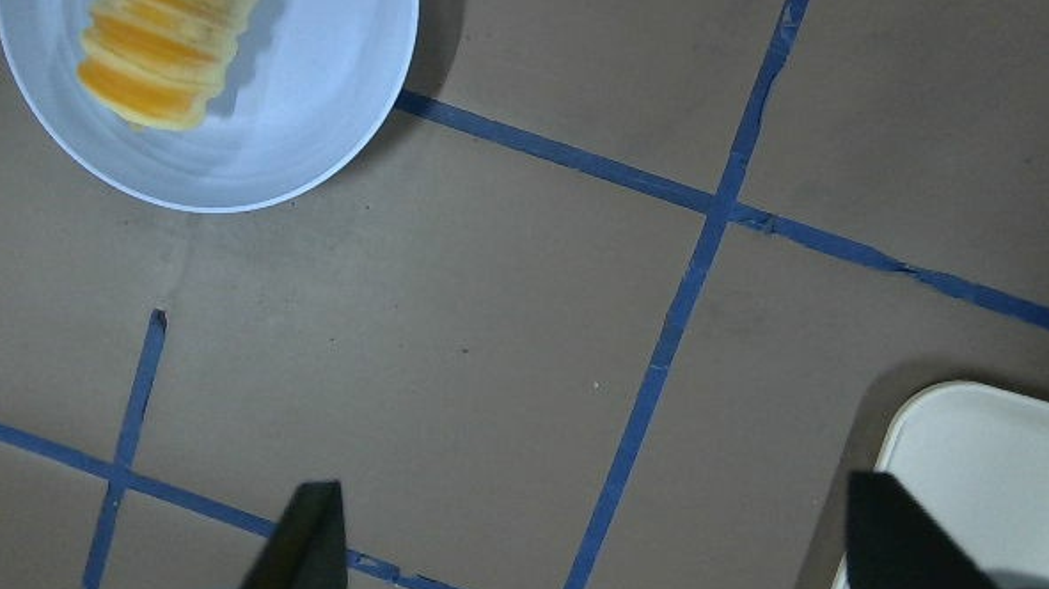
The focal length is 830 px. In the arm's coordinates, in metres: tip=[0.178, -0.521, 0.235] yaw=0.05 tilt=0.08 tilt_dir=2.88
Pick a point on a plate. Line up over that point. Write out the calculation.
Plate: pixel (318, 71)
Going straight down, the gripper lands at: (594, 273)
Offset right in the image ≈ -0.128 m
Offset up in the image ≈ 0.100 m
Image right, in the arm's axes = (cos(yaw), sin(yaw)) = (cos(0.05), sin(0.05)) = (0.999, 0.050)
Image up, in the arm's axes = (-sin(yaw), cos(yaw)) = (-0.050, 0.999)
Move = offset right × image right + offset up × image up = -0.128 × (0.999, 0.050) + 0.100 × (-0.050, 0.999) = (-0.133, 0.093) m
Target = tip + move = (0.178, -0.521) + (-0.133, 0.093) = (0.045, -0.428) m
Length of the move = √((-0.133)² + 0.093²) = 0.162 m
Lined up already (within 0.02 m)? 0.162 ≥ 0.02, so no
